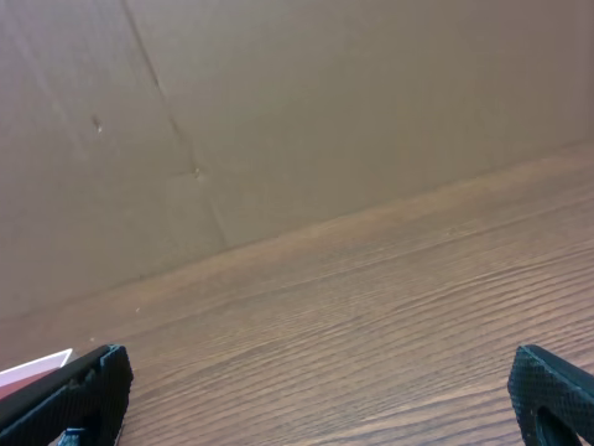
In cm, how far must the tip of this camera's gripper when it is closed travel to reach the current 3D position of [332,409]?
24.6

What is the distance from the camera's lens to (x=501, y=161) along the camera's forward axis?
2.038 feet

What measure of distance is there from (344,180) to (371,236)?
115 millimetres

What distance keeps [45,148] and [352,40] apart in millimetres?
450

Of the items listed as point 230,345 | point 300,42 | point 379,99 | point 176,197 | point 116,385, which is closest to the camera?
point 116,385

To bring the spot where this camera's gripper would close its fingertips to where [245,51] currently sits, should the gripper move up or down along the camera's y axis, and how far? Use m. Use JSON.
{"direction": "up", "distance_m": 0.264}

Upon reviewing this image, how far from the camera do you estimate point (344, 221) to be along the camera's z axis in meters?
0.62

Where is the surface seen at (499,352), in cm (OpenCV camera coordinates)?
(16.1, 10.2, 31.0)

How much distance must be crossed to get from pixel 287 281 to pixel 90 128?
346 millimetres

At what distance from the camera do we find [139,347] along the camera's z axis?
477mm

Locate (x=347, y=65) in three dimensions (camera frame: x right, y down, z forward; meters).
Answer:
(0.070, -0.219, 0.553)

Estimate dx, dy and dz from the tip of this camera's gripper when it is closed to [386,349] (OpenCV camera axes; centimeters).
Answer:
(7.5, 7.7, 25.6)

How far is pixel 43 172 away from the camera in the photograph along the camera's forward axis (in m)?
0.58

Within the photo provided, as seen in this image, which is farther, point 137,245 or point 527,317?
point 137,245

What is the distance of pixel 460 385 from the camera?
29.5 cm

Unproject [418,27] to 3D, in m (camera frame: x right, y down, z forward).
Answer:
(0.167, -0.267, 0.538)

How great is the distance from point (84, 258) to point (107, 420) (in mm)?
623

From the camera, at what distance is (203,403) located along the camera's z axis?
0.36m

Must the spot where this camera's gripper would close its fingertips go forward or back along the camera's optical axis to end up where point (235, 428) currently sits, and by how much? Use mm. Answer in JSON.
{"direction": "forward", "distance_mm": 233}

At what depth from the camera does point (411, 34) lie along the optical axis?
541 millimetres

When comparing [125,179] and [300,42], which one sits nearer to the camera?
[300,42]

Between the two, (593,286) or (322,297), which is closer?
(593,286)

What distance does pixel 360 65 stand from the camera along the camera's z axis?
553 mm

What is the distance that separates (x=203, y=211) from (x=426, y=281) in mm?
356

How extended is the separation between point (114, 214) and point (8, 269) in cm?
19.4

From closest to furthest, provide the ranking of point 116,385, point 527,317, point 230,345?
point 116,385
point 527,317
point 230,345

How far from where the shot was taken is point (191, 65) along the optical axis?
541 mm
